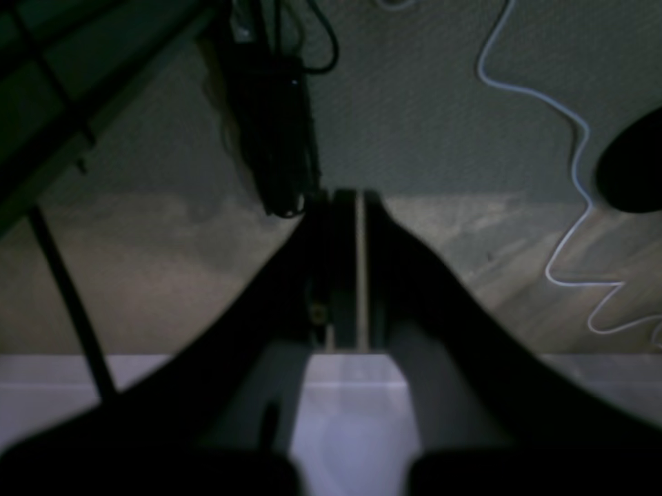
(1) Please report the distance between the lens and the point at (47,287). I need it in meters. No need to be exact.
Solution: The point at (47,287) sits about 0.88 m away.
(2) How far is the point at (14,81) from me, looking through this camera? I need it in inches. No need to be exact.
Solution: It's roughly 6 in from the lens.
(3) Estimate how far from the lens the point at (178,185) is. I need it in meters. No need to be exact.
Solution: 0.70 m from the camera.
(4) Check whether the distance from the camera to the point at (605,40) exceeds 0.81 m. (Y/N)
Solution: N
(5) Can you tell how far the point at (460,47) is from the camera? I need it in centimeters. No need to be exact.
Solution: Close to 53 cm.
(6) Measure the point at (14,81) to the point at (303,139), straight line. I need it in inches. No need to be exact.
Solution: My estimate is 18 in.
